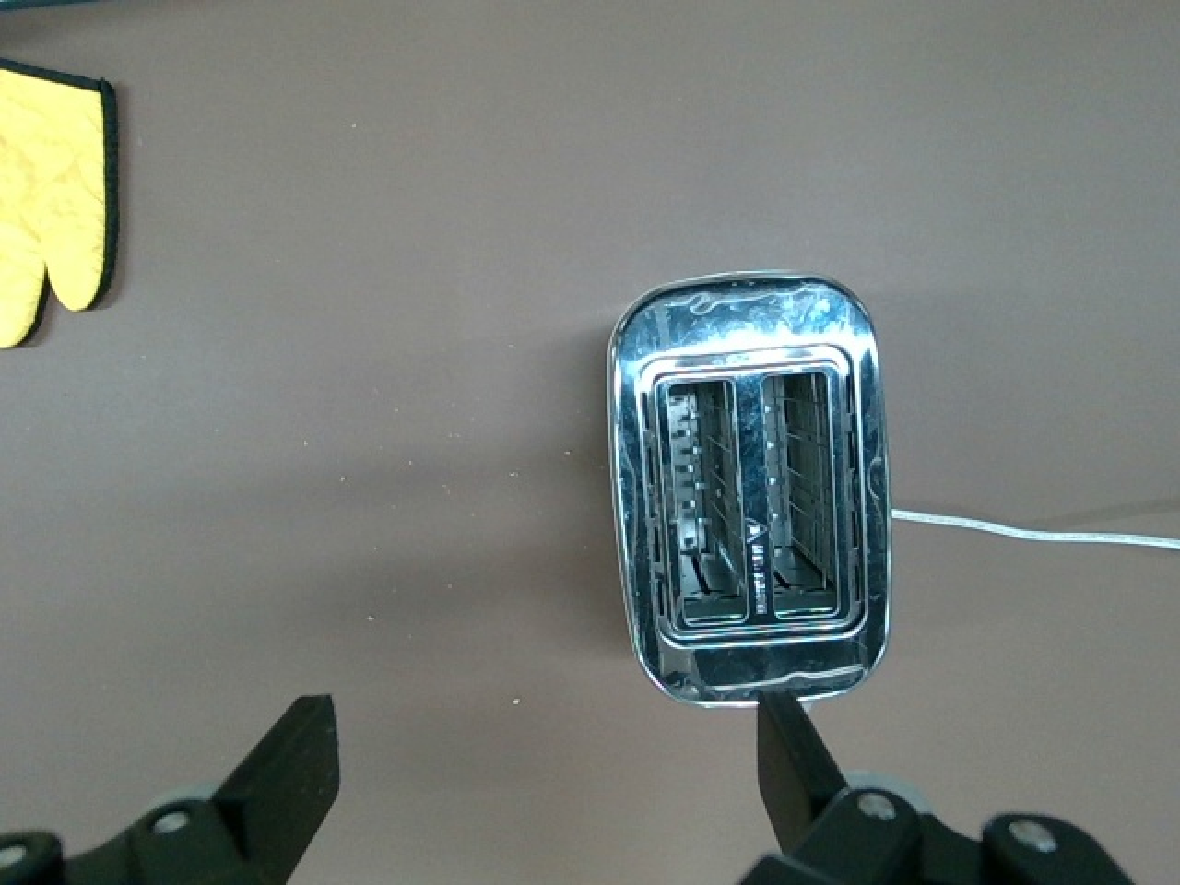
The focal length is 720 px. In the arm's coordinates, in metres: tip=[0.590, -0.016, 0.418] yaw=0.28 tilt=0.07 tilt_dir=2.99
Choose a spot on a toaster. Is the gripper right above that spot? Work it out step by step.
Toaster: pixel (751, 491)
Going straight down, the gripper lands at: (608, 472)
Error right in the image ≈ 0.087 m
Error up in the image ≈ 0.012 m (measured parallel to the ground, though from here the point appears below the landing spot)
Image right, in the arm's axes = (cos(yaw), sin(yaw)) = (cos(0.28), sin(0.28)) = (0.961, 0.276)
Image up, in the arm's axes = (-sin(yaw), cos(yaw)) = (-0.276, 0.961)
Move = error right * image right + error up * image up = 0.087 * (0.961, 0.276) + 0.012 * (-0.276, 0.961) = (0.080, 0.036) m
New position = tip + move = (0.590, -0.016) + (0.080, 0.036) = (0.670, 0.020) m
Length of the move = sqrt(0.080^2 + 0.036^2) = 0.088 m
Lined up (within 0.02 m)? 0.088 >= 0.02, so no
